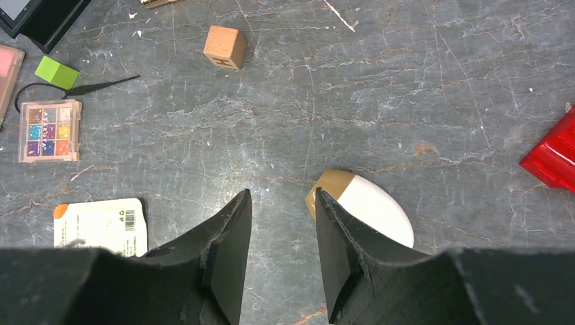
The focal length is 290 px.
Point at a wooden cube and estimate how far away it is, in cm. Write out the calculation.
Pixel: (224, 49)
Edge pixels: (206, 41), (244, 52)
Apparent span = sqrt((244 - 206)**2 + (52 - 41)**2) = 40 px
Physical span ~ 3.8 cm
Depth = focal length * physical span / apparent span = 290 * 3.8 / 40 = 27.6 cm
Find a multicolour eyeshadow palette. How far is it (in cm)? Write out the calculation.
Pixel: (49, 118)
Edge pixels: (48, 161), (51, 101)
Apparent span = sqrt((51 - 48)**2 + (161 - 101)**2) = 60 px
Physical span ~ 6.9 cm
Depth = focal length * physical span / apparent span = 290 * 6.9 / 60 = 33.4 cm
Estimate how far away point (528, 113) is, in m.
0.258
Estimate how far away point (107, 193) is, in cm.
32.3
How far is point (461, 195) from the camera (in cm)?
26.1
